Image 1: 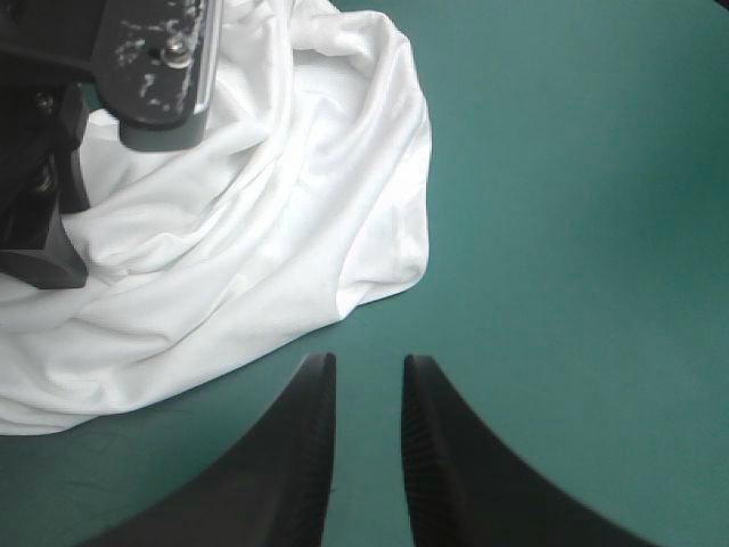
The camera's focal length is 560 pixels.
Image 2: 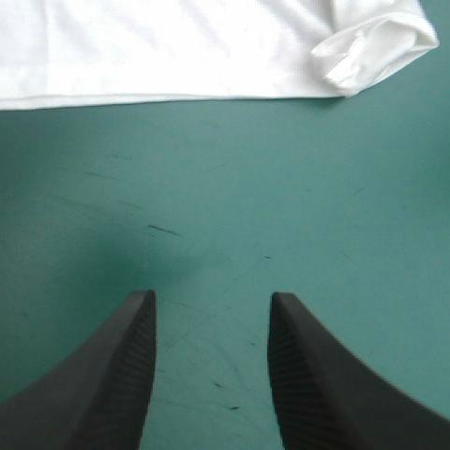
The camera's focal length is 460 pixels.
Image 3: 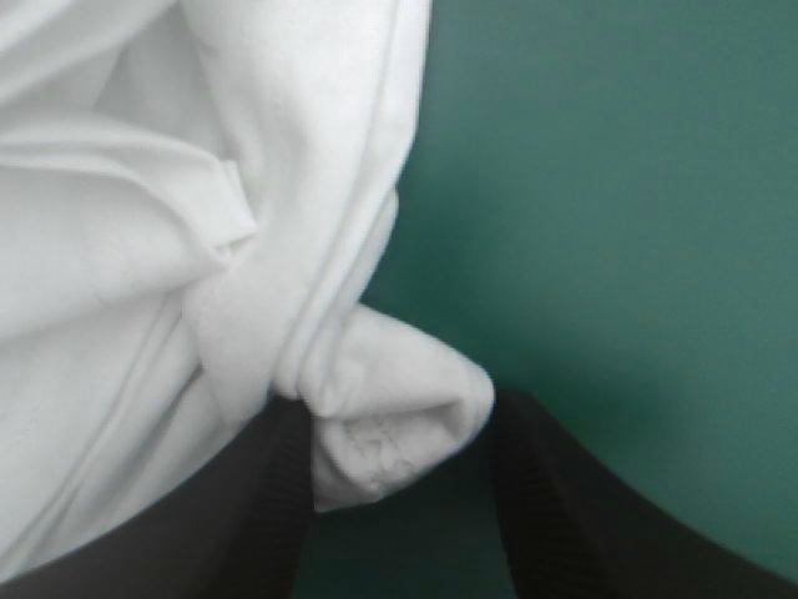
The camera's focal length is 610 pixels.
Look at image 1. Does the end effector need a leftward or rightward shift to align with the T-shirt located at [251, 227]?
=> left
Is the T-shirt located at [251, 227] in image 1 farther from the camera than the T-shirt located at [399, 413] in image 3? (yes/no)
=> Yes
